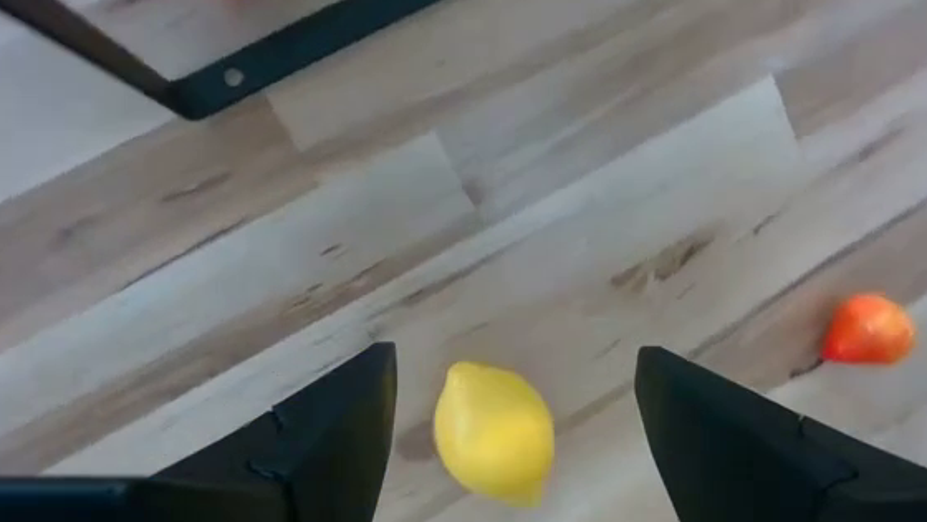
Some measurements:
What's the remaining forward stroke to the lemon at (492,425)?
approx. 6.3 centimeters
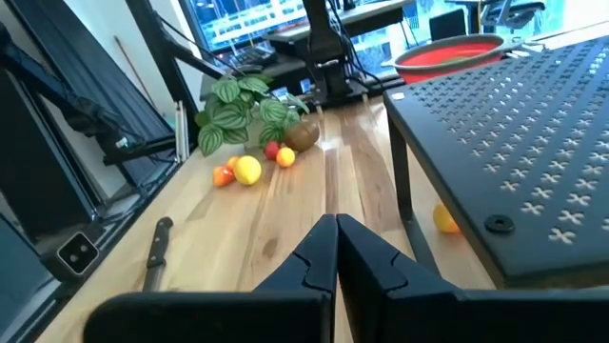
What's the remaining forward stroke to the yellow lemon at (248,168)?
approx. 36.1 centimeters
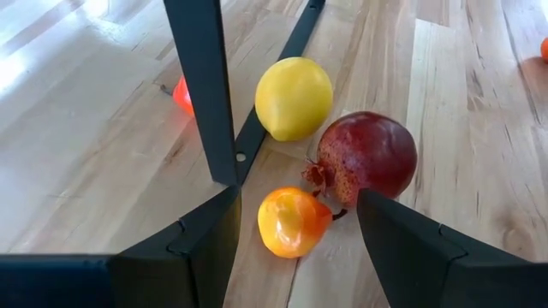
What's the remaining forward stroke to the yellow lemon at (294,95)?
approx. 5.2 centimeters
